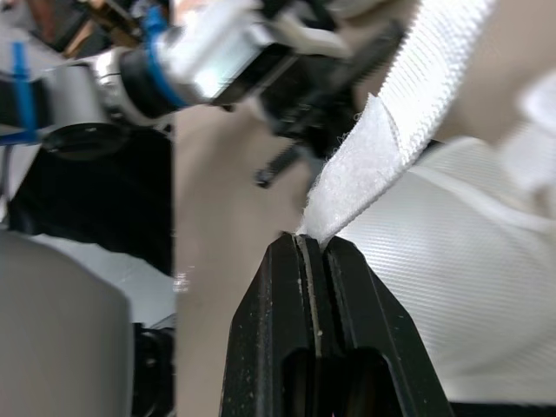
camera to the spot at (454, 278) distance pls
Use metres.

0.127m.

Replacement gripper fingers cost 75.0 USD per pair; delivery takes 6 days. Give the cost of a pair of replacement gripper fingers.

75.0 USD per pair

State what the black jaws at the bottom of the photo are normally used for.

They are normally used for gripping and holding objects.

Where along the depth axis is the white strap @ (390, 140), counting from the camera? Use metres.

0.067m.

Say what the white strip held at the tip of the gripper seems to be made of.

It seems to be made of woven fabric.

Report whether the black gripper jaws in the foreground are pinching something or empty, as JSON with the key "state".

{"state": "pinching something"}

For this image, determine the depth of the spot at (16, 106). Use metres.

0.246m.

